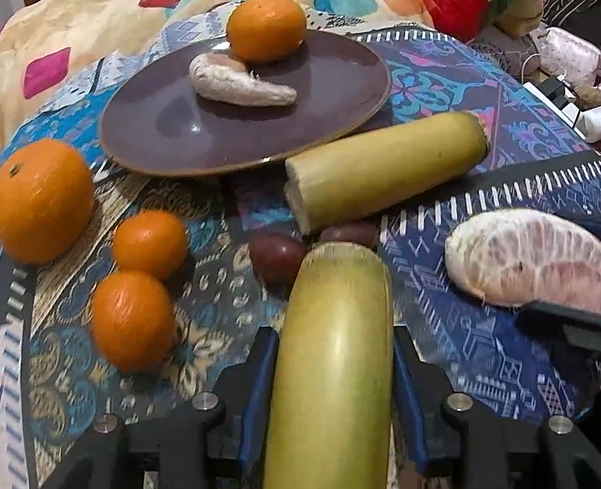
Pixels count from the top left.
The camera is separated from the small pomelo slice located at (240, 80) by 0.186 metres.
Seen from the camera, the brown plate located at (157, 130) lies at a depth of 0.198 metres.
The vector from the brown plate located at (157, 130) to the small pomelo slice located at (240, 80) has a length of 0.062 metres.
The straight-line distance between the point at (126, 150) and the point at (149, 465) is 0.165 metres.
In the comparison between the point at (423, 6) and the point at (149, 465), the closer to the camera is the point at (149, 465).
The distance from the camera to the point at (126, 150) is 0.174 metres.
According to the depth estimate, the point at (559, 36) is 0.598 metres from the camera.
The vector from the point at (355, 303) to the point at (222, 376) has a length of 0.045 metres.
